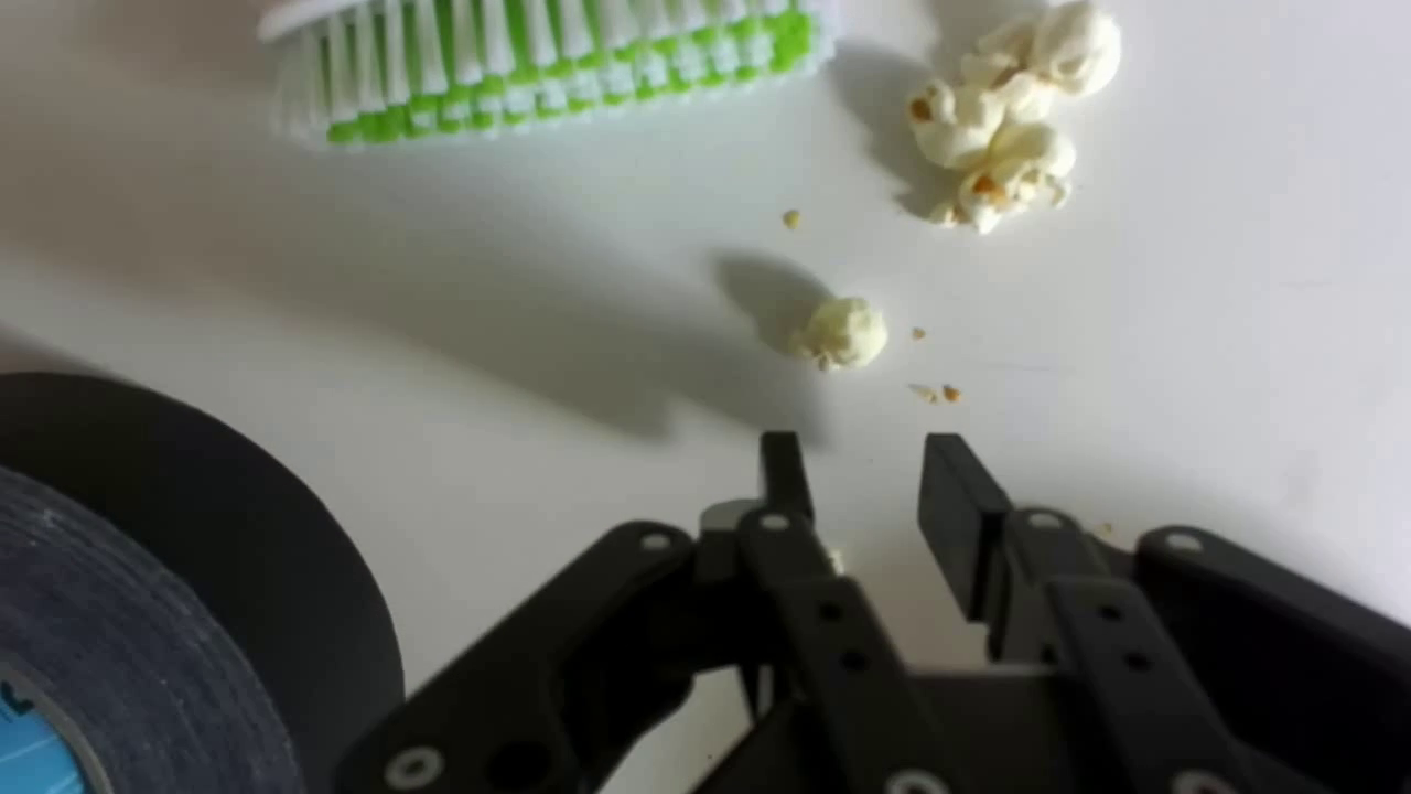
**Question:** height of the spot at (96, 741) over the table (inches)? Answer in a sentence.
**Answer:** Its height is 1.9 inches.

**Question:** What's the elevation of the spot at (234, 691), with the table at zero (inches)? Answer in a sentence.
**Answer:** It's 1.9 inches up.

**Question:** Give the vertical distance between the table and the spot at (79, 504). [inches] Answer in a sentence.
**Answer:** It's 1.9 inches up.

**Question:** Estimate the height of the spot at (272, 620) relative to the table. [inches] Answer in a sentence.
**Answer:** It's 1.4 inches up.

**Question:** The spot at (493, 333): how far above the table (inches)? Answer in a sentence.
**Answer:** Its height is 0.0 inches.

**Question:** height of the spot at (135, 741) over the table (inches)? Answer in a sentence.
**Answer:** It's 1.9 inches up.

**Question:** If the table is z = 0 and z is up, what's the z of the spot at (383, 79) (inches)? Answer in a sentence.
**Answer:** It's 1.3 inches up.

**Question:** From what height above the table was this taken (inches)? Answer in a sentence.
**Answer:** The camera is at 7.0 inches.

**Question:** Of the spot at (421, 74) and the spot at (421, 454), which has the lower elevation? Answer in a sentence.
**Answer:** The spot at (421, 454) is lower.

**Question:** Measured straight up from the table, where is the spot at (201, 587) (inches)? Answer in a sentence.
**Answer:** It's 1.8 inches up.

